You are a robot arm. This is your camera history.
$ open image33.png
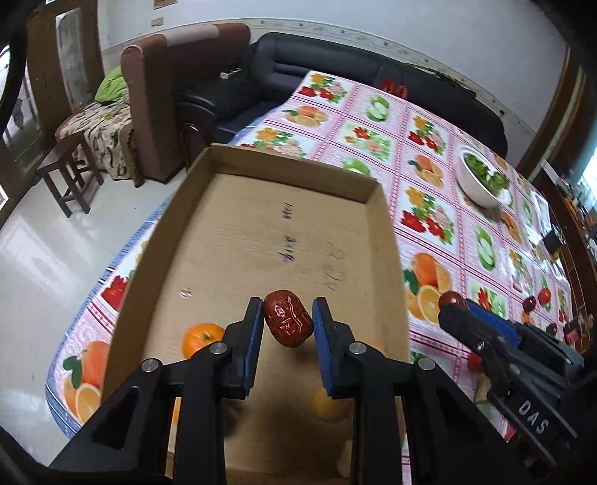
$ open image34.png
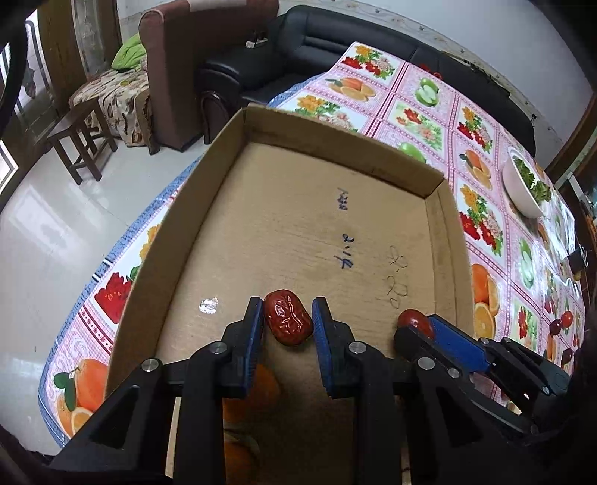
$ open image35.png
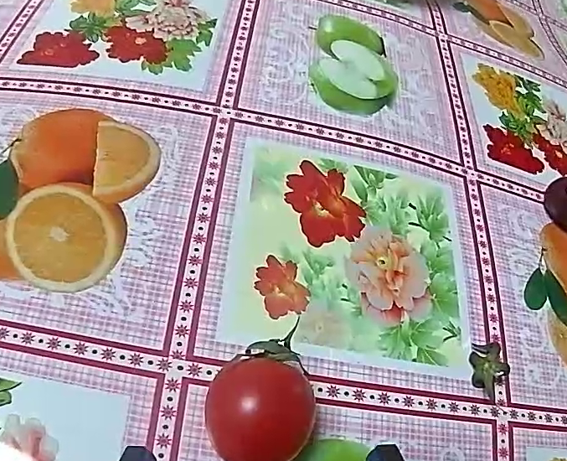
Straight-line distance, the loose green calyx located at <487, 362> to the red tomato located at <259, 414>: 9.8 cm.
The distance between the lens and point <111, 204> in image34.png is 103.6 cm.
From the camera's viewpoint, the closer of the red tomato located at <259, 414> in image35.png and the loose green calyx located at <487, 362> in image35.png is the red tomato.
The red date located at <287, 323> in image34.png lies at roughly 11.0 cm from the camera.
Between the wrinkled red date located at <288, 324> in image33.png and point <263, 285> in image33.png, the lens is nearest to the wrinkled red date located at <288, 324> in image33.png.
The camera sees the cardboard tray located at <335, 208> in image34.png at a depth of 17.8 cm.
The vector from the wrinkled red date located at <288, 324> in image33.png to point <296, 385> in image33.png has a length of 7.7 cm.
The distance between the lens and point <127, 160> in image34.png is 119.6 cm.
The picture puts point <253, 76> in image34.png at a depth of 89.8 cm.
